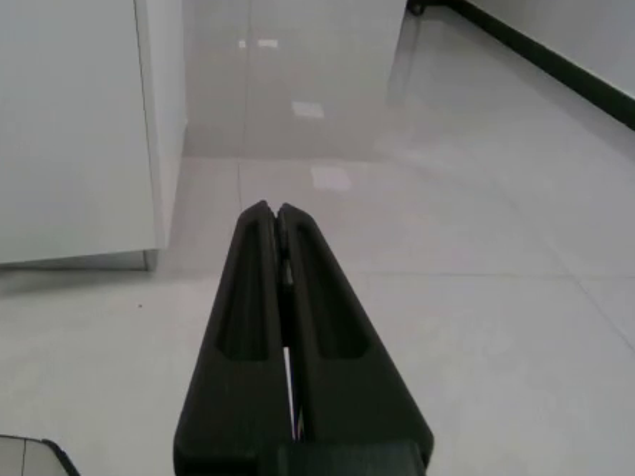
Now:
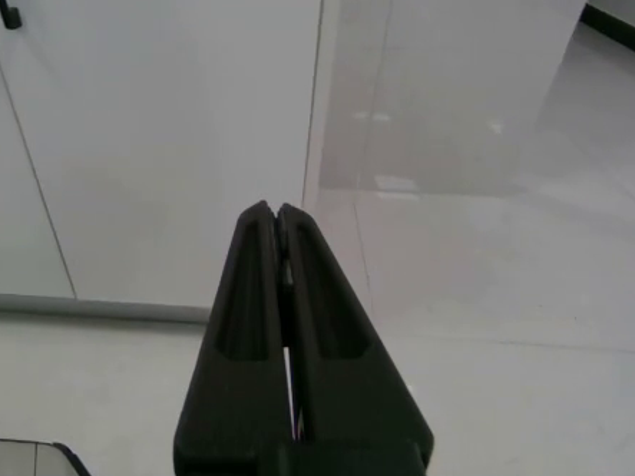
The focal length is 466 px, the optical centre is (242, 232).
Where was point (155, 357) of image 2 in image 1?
[42, 302]
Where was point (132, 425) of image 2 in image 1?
[14, 355]
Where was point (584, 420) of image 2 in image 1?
[407, 336]
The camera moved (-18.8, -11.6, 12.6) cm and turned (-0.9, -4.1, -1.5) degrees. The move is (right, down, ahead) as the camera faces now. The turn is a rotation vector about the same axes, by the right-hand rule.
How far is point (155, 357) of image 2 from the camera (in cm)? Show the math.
Match in image 1: (42, 302)
Lens distortion: small
Without the rotation = (42, 302) rotated by (0.9, 4.1, 1.5) degrees = (79, 288)
Disparity in x = 79 - 155 = -76 px
Pixels from centre = 79 - 242 = -163 px
Depth = (focal length * move right - pixels from centre * move ahead) / disparity = (466 * (-18.8) - (-163) * 12.6) / (-76) = (-8760.8 - (-2053.8)) / (-76) = -6707 / (-76) = 88.2 cm
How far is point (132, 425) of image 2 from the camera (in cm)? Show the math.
Match in image 1: (14, 355)
Lens distortion: small
Without the rotation = (14, 355) rotated by (0.9, 4.1, 1.5) degrees = (52, 338)
Disparity in y = 338 - 425 = -87 px
Pixels from centre = 338 - 232 = 106 px
Depth = (focal length * move down - pixels from centre * move ahead) / disparity = (466 * (-11.6) - 106 * 12.6) / (-87) = (-5405.6 - 1335.6) / (-87) = -6741.2 / (-87) = 77.5 cm
